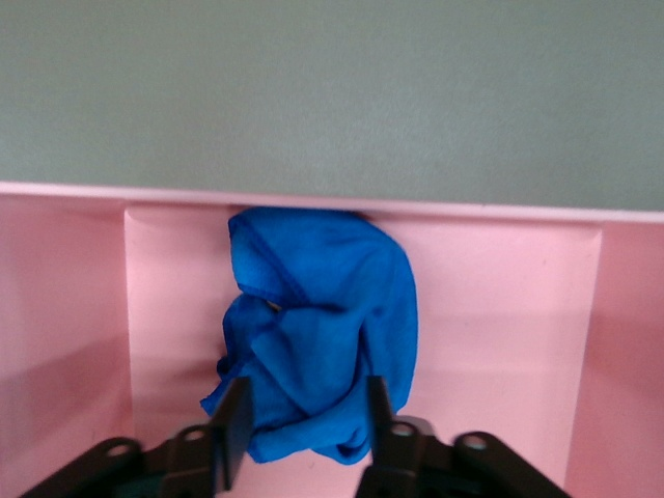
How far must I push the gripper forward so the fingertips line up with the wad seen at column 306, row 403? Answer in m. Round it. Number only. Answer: 0.05
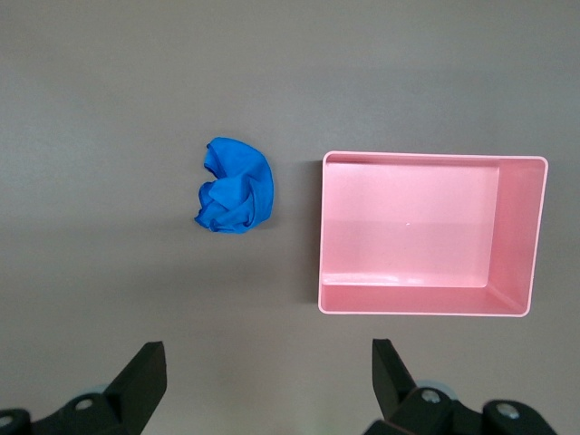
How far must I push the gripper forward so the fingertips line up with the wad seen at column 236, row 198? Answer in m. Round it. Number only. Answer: 0.41
